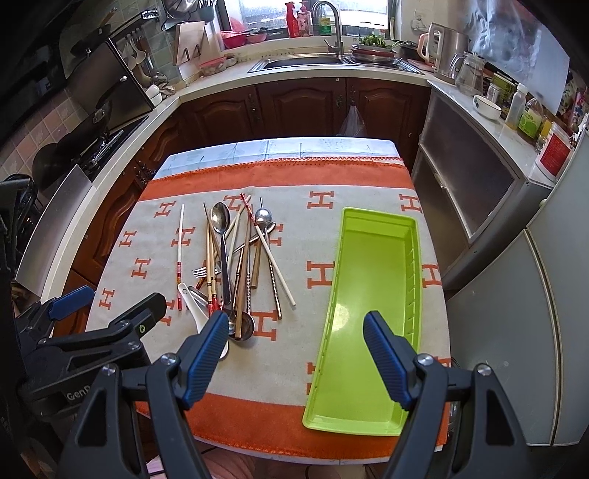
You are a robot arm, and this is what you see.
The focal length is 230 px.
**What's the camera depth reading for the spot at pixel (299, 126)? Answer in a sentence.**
The distance between the lens and the spot at pixel (299, 126) is 34.7 in.

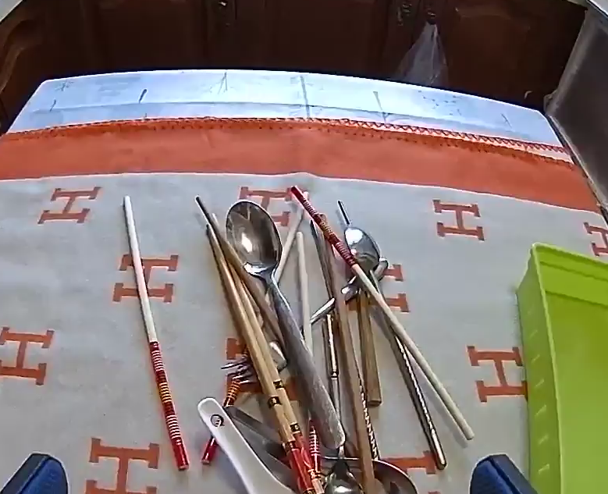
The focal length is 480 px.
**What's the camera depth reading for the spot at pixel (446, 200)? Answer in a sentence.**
The distance between the lens and the spot at pixel (446, 200) is 16.9 in.

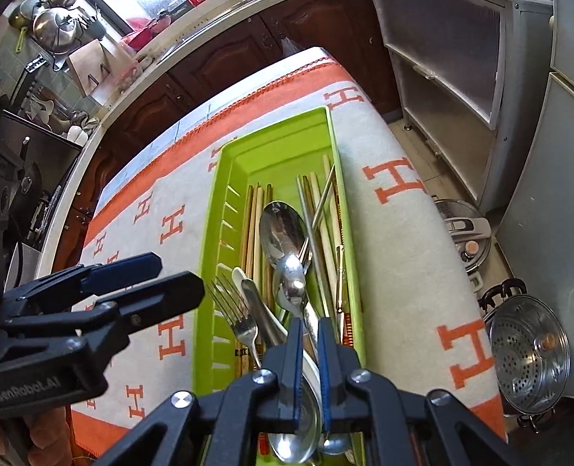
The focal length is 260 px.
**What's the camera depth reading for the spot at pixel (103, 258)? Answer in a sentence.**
The distance between the lens and the spot at pixel (103, 258) is 15.9 in.

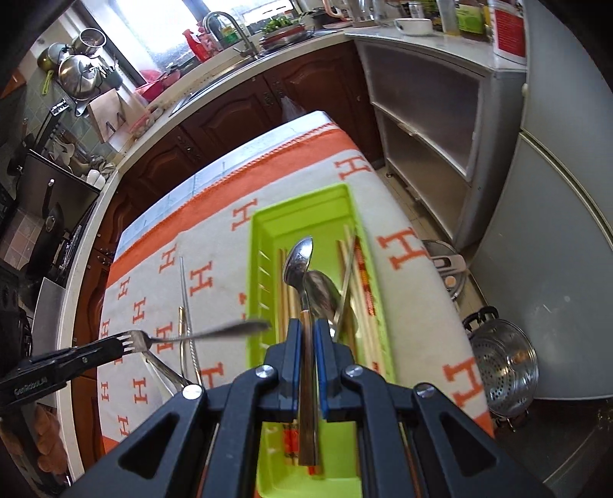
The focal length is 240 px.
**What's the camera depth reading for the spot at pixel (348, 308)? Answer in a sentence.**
The distance between the lens and the spot at pixel (348, 308) is 8.3 in.

